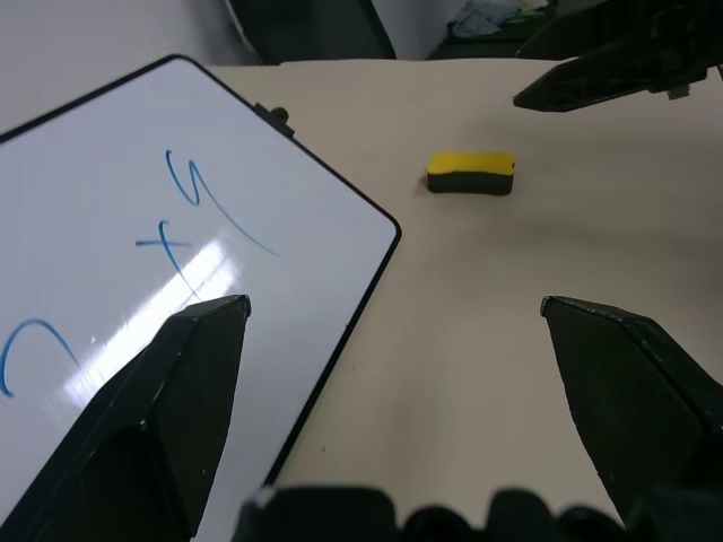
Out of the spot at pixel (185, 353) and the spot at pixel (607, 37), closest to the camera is the spot at pixel (185, 353).
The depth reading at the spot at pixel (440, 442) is 8.2 inches.
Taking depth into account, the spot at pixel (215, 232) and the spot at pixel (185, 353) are 7.5 inches apart.
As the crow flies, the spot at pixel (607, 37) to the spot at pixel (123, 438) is 12.5 inches.
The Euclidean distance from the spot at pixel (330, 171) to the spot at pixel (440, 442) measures 7.8 inches.
